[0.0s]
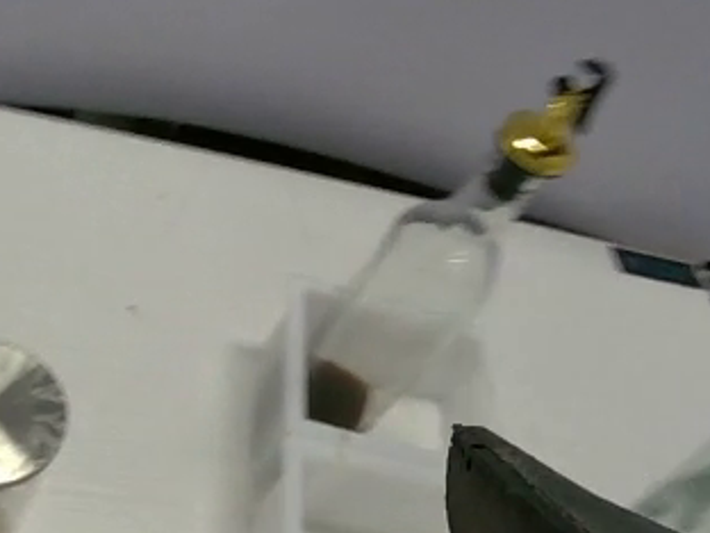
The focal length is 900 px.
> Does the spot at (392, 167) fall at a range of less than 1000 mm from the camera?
Yes.
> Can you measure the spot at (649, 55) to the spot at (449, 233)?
397 mm.
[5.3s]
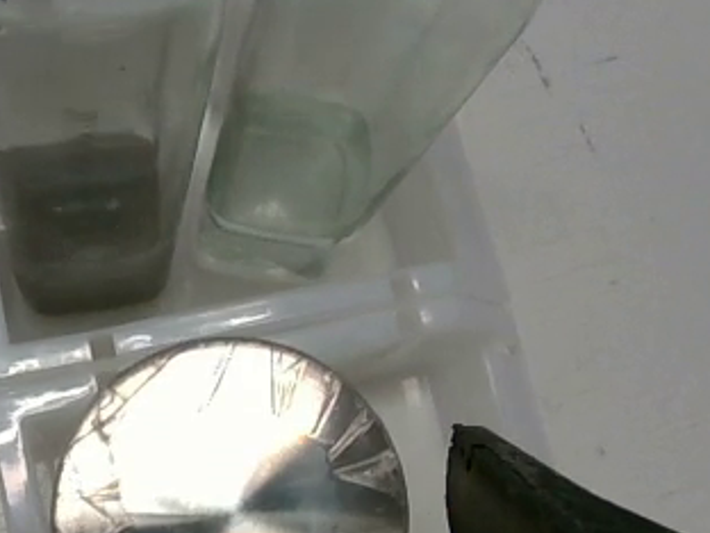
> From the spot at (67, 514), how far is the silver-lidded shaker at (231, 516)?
31 mm.
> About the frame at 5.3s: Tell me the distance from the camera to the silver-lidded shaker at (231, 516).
166 mm.
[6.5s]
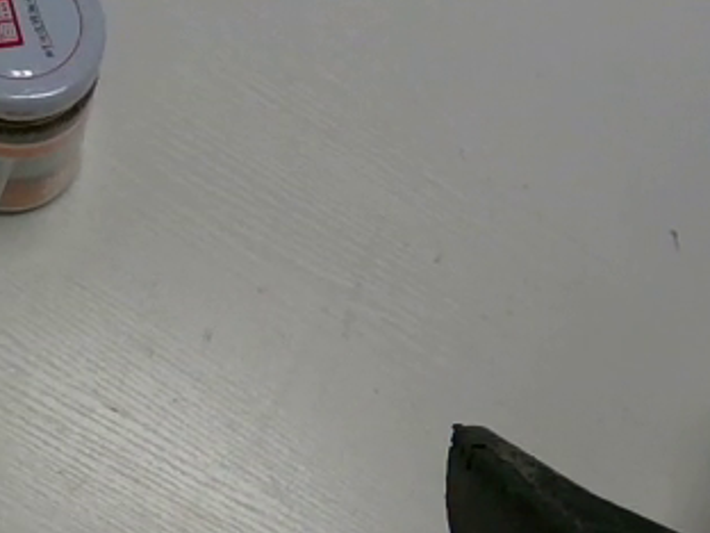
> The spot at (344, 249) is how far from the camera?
418 mm.
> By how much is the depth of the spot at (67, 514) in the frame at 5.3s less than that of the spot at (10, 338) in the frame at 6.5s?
187 mm.
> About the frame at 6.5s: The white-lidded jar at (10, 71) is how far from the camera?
282 mm.
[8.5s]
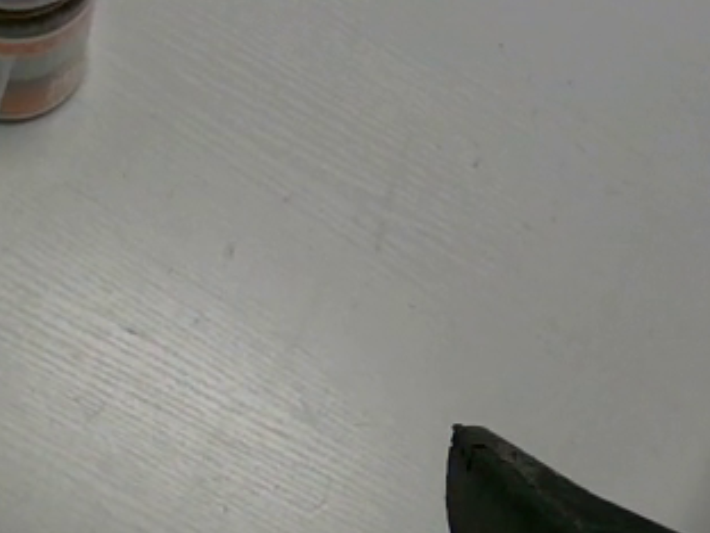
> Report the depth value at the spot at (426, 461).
363 mm.
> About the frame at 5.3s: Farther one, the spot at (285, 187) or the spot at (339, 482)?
The spot at (285, 187).
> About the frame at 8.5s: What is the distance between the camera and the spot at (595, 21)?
453 mm.
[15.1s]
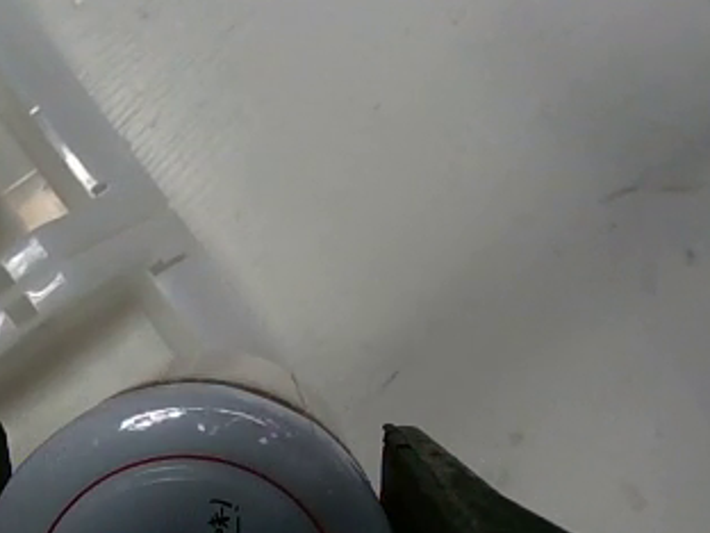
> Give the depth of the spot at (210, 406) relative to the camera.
110 mm.
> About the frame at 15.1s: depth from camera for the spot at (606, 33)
367 mm.
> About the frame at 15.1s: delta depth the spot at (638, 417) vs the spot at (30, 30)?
81 mm.
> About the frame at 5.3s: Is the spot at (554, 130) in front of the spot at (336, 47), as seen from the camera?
No.
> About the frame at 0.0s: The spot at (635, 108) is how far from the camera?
809 mm.
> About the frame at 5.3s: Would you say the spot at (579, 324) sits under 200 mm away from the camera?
No.
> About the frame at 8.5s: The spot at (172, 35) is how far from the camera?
370 mm.
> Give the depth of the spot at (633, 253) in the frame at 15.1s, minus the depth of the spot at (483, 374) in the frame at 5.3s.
50 mm.
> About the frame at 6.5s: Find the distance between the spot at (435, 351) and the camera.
419 mm.
